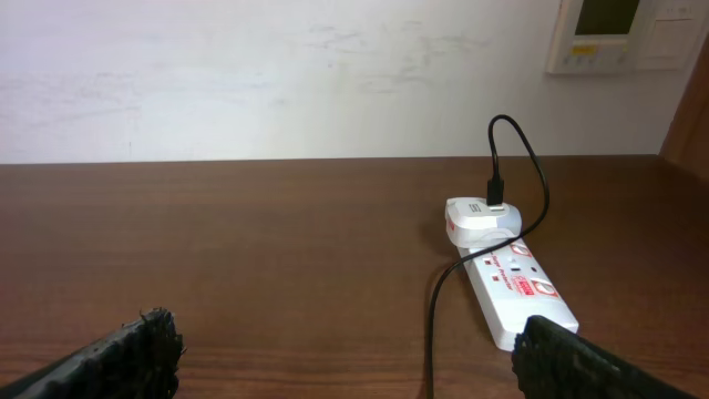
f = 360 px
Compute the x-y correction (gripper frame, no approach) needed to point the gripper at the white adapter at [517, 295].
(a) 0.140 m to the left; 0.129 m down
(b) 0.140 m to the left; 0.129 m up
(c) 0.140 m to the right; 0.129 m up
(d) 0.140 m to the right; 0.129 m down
d
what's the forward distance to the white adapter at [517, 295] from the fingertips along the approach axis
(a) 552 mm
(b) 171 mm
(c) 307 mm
b
